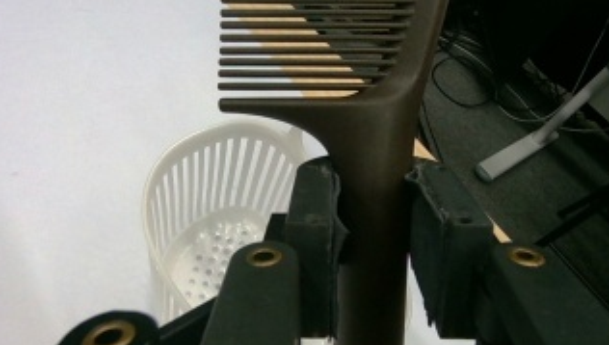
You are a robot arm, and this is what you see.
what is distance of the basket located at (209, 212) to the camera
About 28.1 centimeters.
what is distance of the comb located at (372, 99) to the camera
About 7.6 centimeters.
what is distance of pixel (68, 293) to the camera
About 24.8 centimeters.
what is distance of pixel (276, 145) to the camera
About 23.8 centimeters.
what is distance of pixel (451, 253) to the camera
About 6.9 centimeters.
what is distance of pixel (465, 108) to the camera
About 150.2 centimeters.
